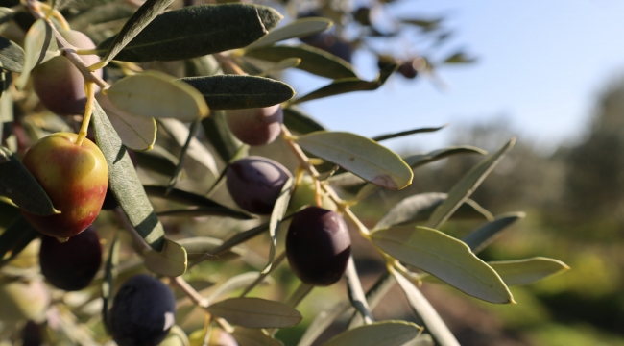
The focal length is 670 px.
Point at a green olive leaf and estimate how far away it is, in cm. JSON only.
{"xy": [196, 33], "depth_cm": 16.6}
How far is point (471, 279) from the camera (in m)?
0.19
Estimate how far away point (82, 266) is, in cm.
21.4
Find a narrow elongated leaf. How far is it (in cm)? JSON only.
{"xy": [127, 182], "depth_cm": 16.1}
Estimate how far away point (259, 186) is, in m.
0.22
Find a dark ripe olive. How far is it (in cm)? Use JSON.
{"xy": [64, 79], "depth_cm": 17.7}
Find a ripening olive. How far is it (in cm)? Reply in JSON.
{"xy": [67, 183], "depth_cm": 14.8}
